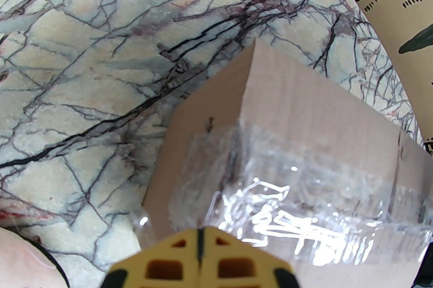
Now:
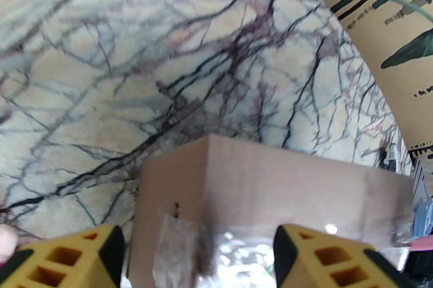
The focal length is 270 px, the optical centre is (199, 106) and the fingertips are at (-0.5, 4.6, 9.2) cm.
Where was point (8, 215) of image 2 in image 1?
out of view
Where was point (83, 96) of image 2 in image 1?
[80, 56]
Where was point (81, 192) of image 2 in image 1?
[71, 154]
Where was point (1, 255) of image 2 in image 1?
out of view
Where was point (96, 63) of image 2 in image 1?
[96, 24]
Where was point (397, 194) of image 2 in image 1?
[423, 170]
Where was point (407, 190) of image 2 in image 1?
out of view
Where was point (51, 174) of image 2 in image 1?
[41, 134]
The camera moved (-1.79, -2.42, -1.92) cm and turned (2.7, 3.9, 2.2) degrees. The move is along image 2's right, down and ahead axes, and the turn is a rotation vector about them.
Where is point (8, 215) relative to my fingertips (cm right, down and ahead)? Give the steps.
In image 1: out of view, so can't triangulate
Depth by eye ~ 19.5 cm
Right of the camera ~ -19.1 cm
Down from the camera ~ 11.0 cm
Offset = (right, down, depth) - fingertips = (-19.1, 11.0, 19.5) - (-0.5, 4.6, 9.2) = (-18.6, 6.4, 10.3) cm
Between the fingers? no
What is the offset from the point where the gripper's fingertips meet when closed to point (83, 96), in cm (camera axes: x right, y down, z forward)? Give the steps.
In image 1: (80, 56)
Lens distortion: too large to triangulate
Depth by eye ~ 26.4 cm
Right of the camera ~ -12.2 cm
Down from the camera ~ -1.0 cm
Offset = (right, down, depth) - fingertips = (-12.2, -1.0, 26.4) - (-0.5, 4.6, 9.2) = (-11.7, -5.6, 17.2) cm
Between the fingers? no
